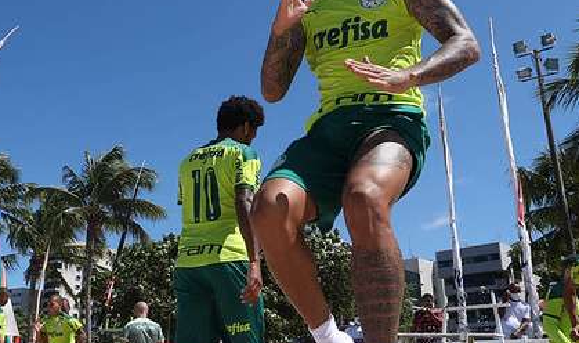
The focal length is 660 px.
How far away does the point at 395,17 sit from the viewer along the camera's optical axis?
2785 mm

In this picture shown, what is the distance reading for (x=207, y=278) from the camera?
412 cm

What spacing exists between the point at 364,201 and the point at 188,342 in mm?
2211

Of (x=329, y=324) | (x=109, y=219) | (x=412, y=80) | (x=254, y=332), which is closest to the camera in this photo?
(x=412, y=80)

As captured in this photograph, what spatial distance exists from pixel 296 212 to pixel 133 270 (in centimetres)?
3234

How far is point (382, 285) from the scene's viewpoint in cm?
239

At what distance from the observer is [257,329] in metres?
4.04

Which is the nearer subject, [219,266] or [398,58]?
[398,58]

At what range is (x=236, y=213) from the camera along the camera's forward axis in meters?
4.09

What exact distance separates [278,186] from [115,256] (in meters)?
34.7

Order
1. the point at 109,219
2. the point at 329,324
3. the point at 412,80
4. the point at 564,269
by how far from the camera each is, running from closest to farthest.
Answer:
the point at 412,80
the point at 329,324
the point at 564,269
the point at 109,219

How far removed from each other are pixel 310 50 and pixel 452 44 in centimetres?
71

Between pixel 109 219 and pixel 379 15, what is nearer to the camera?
pixel 379 15

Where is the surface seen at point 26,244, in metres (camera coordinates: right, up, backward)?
(-13.90, -3.88, -35.25)

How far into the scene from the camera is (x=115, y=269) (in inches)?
1353

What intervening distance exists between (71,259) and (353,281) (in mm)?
38718

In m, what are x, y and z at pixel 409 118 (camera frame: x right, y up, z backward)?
(0.49, 0.21, -2.68)

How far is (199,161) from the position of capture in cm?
443

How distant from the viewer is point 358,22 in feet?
9.31

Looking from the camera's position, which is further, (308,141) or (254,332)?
(254,332)

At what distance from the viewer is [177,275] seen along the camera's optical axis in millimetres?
4345

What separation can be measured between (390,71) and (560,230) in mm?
25944

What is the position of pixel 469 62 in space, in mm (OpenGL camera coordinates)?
(681, 408, -2514)
